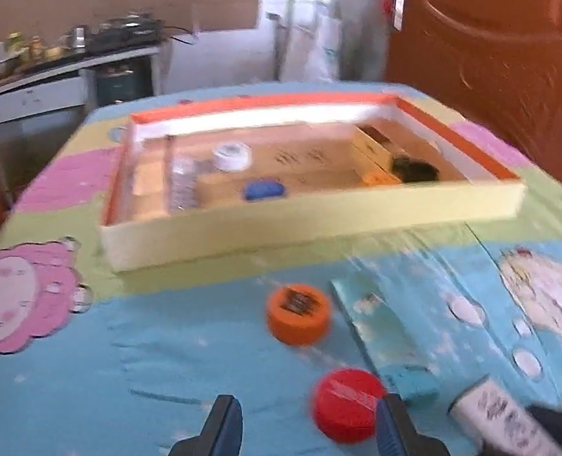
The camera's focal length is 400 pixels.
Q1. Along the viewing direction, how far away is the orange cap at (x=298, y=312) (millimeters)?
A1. 179 mm.

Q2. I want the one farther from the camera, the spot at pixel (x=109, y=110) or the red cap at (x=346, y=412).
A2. The spot at pixel (x=109, y=110).

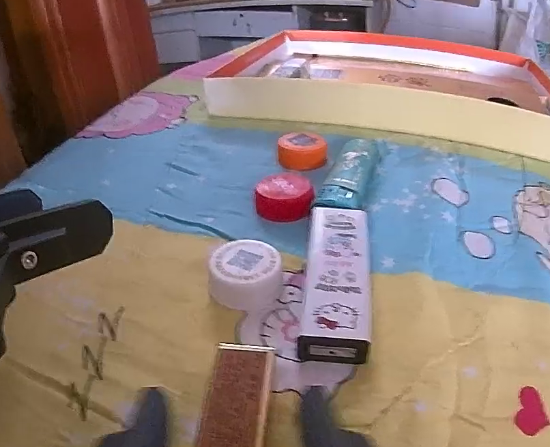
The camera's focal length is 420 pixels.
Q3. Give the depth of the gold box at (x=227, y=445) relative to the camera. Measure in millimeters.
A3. 95 mm.

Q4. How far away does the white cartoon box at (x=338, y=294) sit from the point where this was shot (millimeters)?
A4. 147 mm.

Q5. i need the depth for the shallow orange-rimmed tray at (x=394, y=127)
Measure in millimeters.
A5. 289 mm.

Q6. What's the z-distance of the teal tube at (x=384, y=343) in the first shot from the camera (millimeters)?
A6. 174 mm.

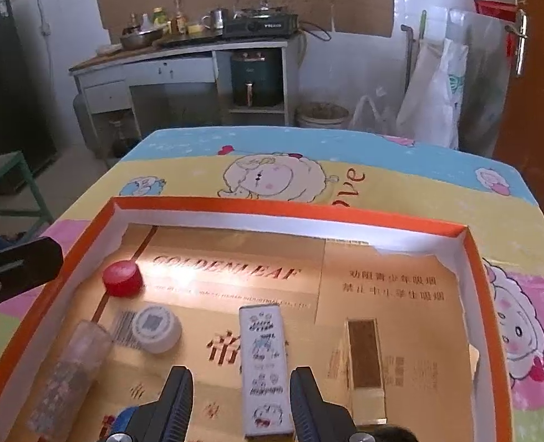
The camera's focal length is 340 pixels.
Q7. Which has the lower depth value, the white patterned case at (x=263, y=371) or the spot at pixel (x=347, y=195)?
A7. The white patterned case at (x=263, y=371).

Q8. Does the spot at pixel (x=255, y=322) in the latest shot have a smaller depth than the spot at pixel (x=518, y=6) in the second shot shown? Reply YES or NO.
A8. YES.

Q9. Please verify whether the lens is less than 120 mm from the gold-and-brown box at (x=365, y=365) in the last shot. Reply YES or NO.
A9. NO.

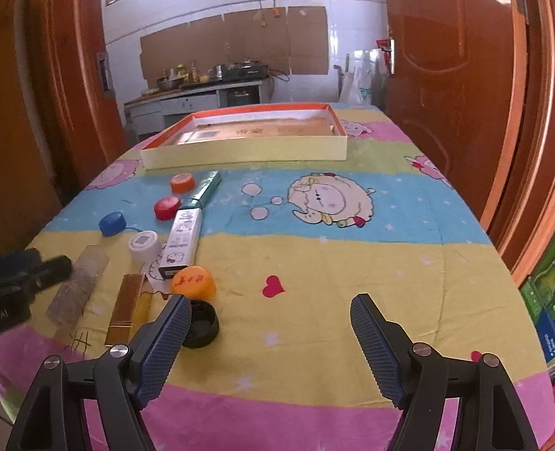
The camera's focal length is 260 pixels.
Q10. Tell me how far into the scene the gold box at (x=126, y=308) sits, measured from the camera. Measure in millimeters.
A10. 136 mm.

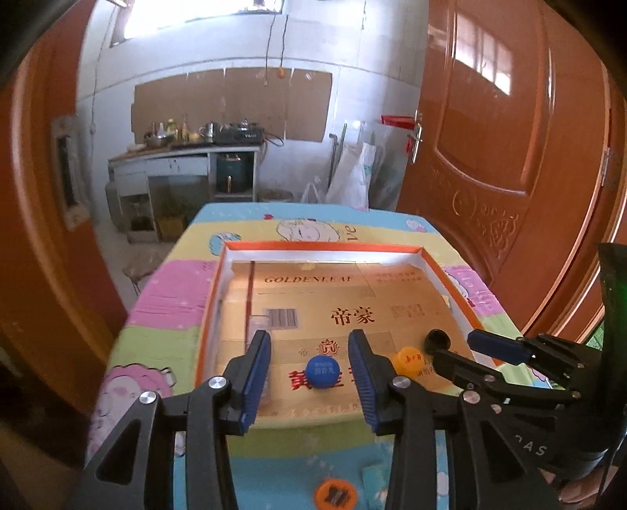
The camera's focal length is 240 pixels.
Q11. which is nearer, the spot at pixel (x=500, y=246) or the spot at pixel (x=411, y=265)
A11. The spot at pixel (x=411, y=265).

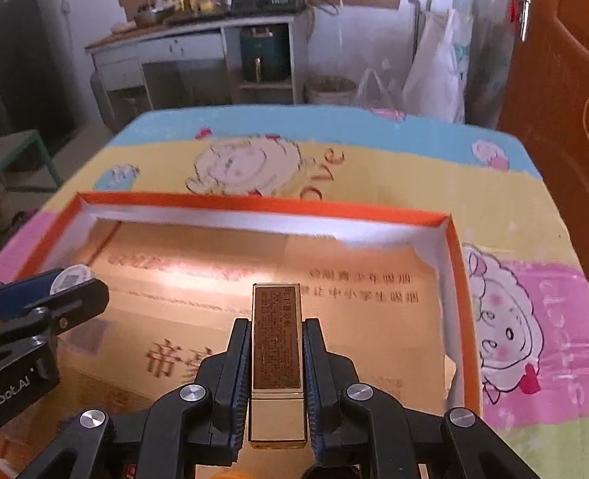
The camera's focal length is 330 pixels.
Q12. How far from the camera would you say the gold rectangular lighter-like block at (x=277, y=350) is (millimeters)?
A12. 103 mm.

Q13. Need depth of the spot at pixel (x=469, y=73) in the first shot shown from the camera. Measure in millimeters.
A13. 795 mm.

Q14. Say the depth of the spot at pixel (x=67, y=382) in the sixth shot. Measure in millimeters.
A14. 156 mm.

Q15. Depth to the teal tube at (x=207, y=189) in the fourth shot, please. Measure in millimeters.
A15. 268 mm.

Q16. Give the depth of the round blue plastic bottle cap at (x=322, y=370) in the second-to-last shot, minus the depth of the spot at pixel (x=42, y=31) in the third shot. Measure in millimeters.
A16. -1684 mm.

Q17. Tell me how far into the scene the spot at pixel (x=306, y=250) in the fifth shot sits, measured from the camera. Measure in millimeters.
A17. 327 mm.

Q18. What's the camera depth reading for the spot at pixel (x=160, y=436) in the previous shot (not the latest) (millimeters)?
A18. 52 mm.

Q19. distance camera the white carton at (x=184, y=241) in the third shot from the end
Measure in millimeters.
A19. 197 mm.

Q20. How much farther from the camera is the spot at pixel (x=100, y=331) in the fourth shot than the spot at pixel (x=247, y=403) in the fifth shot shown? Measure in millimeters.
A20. 65 mm.

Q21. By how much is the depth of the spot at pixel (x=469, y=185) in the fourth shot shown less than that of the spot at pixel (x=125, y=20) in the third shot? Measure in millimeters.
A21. 1303 mm.

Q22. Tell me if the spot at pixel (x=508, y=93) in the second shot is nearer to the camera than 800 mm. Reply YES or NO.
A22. YES.

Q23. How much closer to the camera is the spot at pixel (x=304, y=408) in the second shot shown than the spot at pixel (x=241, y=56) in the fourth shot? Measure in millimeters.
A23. 1810 mm.

